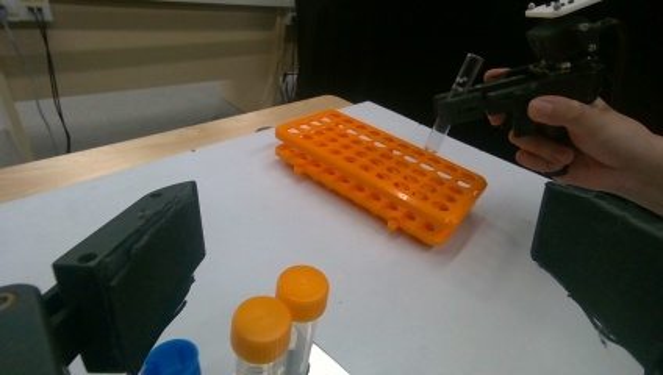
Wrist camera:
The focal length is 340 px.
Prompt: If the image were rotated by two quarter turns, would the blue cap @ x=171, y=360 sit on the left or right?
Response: right

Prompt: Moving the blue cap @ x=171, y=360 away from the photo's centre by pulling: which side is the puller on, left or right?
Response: left

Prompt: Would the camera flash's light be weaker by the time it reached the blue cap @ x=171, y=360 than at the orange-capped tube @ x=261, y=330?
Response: yes

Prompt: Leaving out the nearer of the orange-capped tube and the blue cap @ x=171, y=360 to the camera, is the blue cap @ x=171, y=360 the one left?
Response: yes

